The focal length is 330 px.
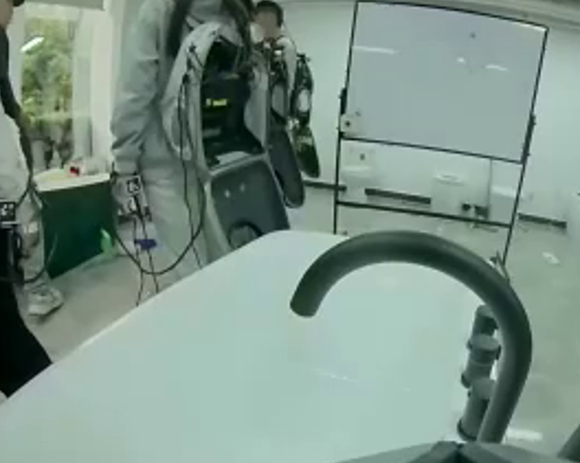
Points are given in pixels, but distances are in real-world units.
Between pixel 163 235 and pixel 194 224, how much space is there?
148 millimetres

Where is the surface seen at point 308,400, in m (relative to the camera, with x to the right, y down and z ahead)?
(0.012, 0.238, 0.455)

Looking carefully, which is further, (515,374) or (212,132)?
(212,132)

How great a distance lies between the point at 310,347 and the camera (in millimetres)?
571

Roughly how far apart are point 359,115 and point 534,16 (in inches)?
102.23

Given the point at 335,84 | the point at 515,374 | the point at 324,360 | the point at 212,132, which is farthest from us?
the point at 335,84

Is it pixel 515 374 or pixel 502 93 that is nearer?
pixel 515 374

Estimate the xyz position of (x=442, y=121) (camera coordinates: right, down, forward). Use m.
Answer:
(0.852, -0.694, 1.842)

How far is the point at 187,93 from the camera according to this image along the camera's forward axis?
38.69 inches

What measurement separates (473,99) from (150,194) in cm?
170.8

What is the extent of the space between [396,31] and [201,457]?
218.4 centimetres

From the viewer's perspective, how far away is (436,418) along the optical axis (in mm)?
372

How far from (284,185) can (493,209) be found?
7.903 ft

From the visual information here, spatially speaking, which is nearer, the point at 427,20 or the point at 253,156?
the point at 253,156

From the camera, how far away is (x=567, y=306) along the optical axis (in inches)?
57.25

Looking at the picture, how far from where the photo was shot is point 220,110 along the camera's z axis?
1126mm

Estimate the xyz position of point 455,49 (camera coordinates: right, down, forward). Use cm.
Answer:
(85.5, -111.9, 171.1)

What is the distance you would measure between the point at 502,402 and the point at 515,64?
2082mm

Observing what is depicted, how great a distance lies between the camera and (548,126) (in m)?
2.793

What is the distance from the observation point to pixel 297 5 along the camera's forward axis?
158.93 inches

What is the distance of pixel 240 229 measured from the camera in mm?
1268

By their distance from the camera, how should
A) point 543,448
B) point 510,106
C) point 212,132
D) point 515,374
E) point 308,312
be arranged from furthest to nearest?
point 510,106 → point 212,132 → point 543,448 → point 308,312 → point 515,374

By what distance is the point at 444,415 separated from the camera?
371mm
